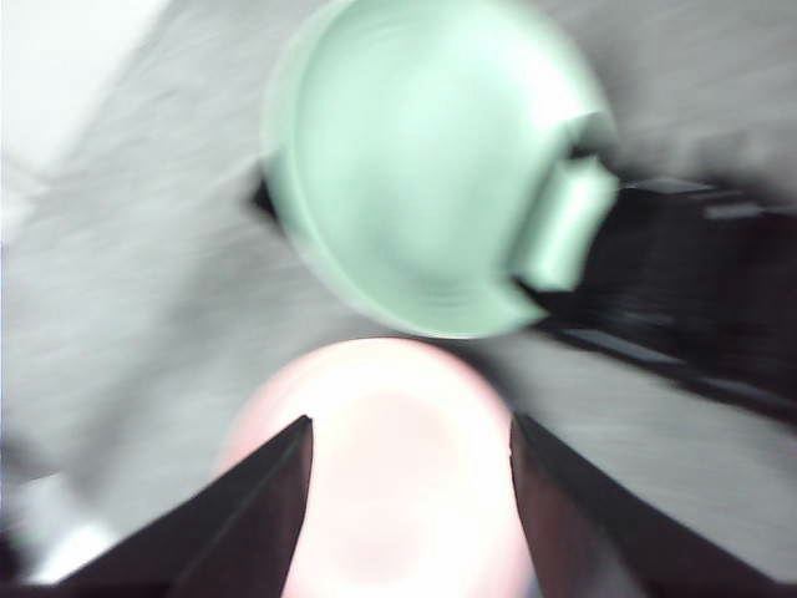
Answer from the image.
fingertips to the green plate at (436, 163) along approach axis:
0.235 meters.
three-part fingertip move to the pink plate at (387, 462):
0.014 meters to the left, 0.157 meters down, 0.193 meters forward.
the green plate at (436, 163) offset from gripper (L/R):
0.016 meters to the right.
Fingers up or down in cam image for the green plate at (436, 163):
Up.
